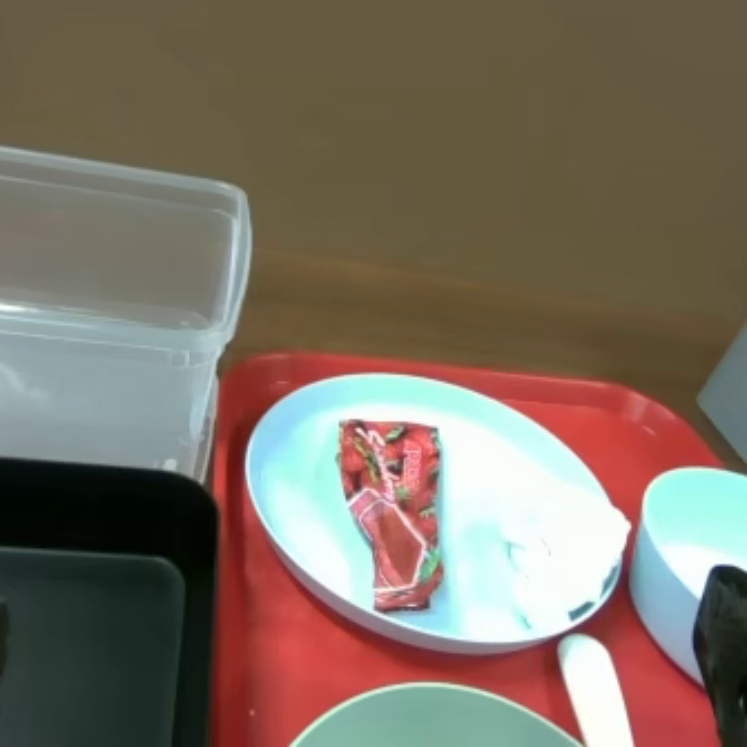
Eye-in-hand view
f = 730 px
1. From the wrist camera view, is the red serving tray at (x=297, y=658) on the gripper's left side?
yes
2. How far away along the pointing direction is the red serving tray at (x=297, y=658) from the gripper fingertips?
around 12.6 cm
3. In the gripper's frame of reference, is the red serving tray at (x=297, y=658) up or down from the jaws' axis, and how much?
down: 15.8 cm
